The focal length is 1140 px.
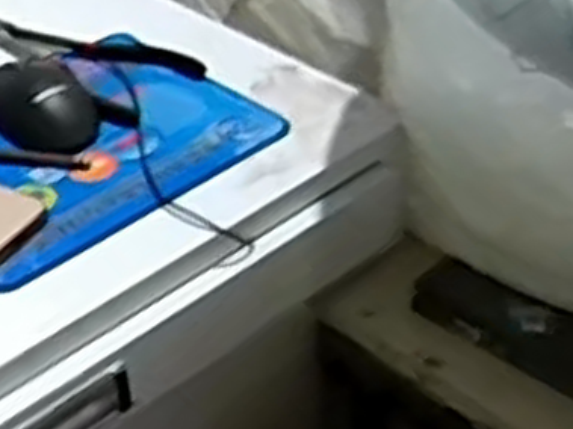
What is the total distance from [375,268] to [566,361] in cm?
16.6

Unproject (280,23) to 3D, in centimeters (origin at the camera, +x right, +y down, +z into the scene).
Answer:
(-0.6, -18.7, 114.1)

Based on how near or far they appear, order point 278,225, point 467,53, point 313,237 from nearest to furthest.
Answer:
point 467,53
point 278,225
point 313,237

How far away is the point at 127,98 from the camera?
2.709 ft

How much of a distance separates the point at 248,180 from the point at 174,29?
0.702 ft

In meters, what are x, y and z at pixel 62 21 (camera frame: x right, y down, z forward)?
(-0.194, -0.167, 1.000)

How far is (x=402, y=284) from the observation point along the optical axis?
2.710 feet

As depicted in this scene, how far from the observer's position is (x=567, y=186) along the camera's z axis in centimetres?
65.0

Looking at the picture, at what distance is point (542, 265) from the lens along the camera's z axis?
28.79 inches

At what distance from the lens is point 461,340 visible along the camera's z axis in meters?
0.791

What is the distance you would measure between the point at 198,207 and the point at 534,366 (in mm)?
248

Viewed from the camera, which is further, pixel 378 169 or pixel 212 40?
pixel 212 40

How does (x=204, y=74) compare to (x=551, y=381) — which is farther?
(x=204, y=74)

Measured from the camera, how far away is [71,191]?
2.463ft

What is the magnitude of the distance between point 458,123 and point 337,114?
0.143 metres

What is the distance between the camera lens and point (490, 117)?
0.653m

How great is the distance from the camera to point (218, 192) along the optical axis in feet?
2.443

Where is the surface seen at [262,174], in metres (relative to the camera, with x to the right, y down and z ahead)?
(-0.016, -0.027, 0.768)

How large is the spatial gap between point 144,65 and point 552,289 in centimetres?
33.9

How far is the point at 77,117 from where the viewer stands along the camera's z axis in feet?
2.582

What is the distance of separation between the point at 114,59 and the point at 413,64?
26.4 centimetres

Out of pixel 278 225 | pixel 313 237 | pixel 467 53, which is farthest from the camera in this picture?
pixel 313 237
